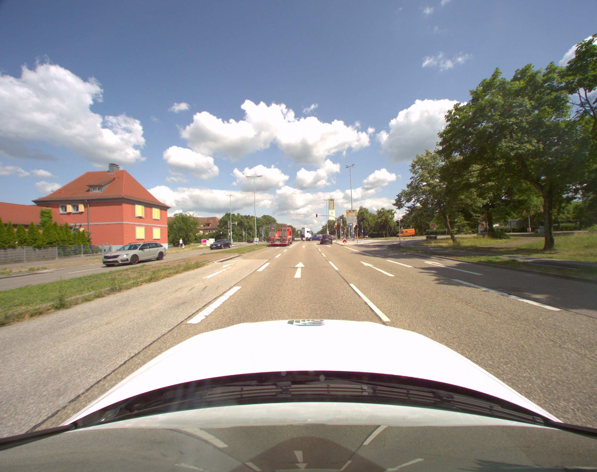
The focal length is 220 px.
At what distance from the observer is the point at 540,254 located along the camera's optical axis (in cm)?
1219

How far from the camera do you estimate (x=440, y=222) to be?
25604 mm

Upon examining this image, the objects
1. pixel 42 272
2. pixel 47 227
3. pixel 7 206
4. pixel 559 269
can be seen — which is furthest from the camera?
pixel 7 206

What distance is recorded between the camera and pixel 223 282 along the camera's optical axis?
7510 mm

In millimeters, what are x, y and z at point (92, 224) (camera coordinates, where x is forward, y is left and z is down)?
(25857, 24344, -1156)

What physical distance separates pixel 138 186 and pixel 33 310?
32.4 metres

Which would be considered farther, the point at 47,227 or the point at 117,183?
the point at 117,183

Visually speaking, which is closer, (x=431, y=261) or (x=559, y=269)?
(x=559, y=269)

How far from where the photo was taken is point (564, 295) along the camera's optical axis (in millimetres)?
5434

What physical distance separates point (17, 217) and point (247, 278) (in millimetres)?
29788

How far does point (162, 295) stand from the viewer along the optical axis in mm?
5873

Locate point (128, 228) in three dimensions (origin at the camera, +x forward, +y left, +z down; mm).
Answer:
(26468, 20653, -678)

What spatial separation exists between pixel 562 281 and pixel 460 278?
266 cm

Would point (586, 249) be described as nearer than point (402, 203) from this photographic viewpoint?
Yes

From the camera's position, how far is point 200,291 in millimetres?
6221

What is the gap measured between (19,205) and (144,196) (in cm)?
1093

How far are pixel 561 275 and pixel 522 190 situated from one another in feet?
44.5

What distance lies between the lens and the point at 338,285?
6857 millimetres

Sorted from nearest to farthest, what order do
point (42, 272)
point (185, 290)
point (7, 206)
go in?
point (185, 290)
point (42, 272)
point (7, 206)

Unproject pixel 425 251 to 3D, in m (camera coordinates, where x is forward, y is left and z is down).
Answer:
(17.72, -9.74, 1.31)

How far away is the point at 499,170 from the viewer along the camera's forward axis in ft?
48.5

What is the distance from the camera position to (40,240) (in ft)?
61.9

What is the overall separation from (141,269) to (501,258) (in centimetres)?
1730
